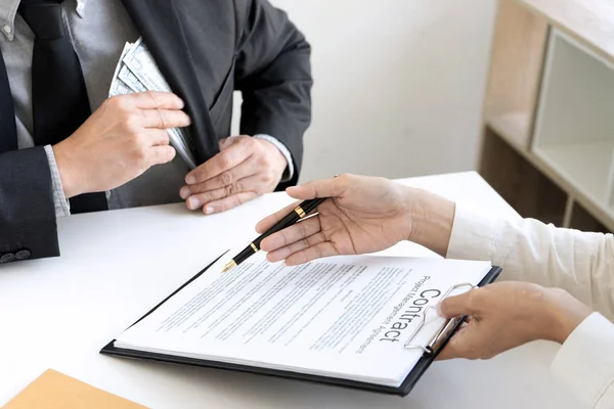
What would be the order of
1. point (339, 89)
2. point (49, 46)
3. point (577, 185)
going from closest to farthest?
point (49, 46) < point (577, 185) < point (339, 89)

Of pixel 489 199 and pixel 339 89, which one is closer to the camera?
pixel 489 199

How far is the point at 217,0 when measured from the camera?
133cm

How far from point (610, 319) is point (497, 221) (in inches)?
7.8

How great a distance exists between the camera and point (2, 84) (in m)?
1.13

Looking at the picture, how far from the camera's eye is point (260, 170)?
1318 millimetres

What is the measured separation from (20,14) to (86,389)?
1.97 feet

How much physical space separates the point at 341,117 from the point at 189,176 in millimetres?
1229

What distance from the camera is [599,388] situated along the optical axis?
2.51 ft

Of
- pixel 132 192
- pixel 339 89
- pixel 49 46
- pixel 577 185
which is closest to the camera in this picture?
pixel 49 46

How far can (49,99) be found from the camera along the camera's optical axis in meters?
1.19

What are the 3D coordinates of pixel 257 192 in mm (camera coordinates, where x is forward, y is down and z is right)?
(1300, -20, -86)

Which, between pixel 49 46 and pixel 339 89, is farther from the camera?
pixel 339 89

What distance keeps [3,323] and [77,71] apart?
426 mm

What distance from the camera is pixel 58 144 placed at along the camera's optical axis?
3.59 feet

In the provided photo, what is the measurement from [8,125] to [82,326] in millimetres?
382

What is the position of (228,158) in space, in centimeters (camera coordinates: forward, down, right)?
(129, -8, -13)

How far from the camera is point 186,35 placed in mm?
1302

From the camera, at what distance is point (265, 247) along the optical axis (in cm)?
102

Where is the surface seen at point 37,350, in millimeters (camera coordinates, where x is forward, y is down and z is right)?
(925, 180, -332)

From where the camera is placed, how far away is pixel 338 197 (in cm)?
106

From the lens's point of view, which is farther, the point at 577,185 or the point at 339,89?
the point at 339,89

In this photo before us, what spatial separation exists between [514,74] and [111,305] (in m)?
1.61
